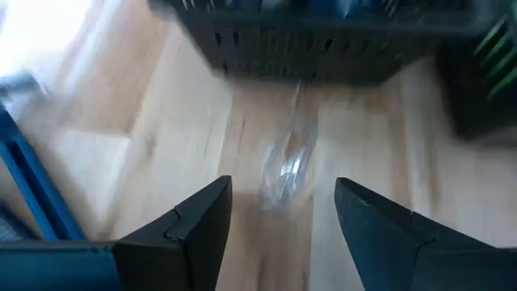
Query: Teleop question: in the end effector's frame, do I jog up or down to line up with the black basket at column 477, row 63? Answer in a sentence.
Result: In gripper coordinates, the vertical direction toward the black basket at column 477, row 63 is up.
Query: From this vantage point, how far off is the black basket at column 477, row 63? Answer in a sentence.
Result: The camera is 10 cm from the black basket at column 477, row 63.
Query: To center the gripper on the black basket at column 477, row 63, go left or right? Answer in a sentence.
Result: That's right.
